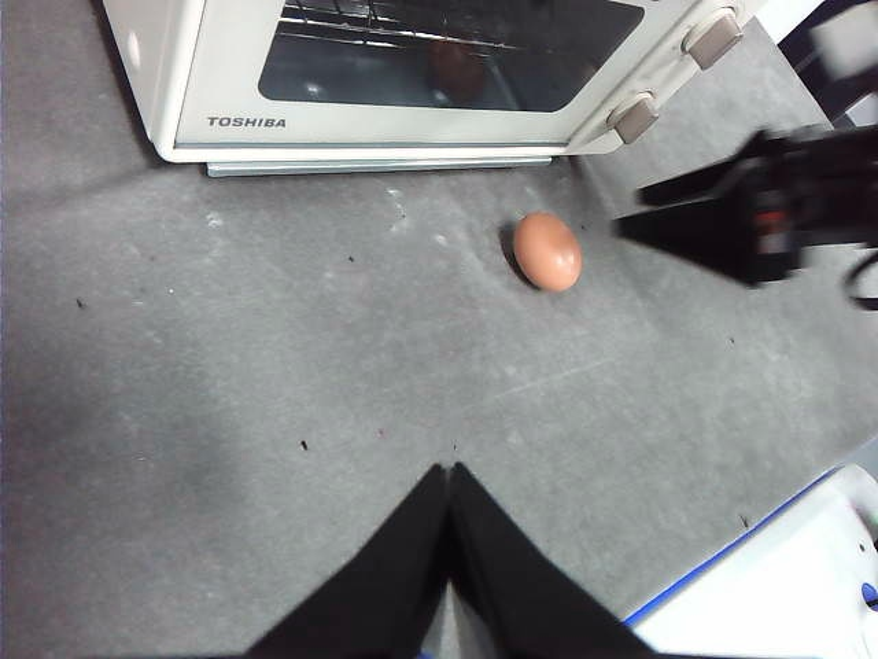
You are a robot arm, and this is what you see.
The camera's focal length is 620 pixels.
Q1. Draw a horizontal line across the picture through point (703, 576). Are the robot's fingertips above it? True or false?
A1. True.

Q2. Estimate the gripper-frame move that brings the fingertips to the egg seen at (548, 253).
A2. 68mm right, 32mm down, 325mm forward.

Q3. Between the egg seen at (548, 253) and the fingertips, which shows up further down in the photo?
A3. The fingertips.

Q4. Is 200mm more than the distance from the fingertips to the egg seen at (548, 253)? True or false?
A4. False.

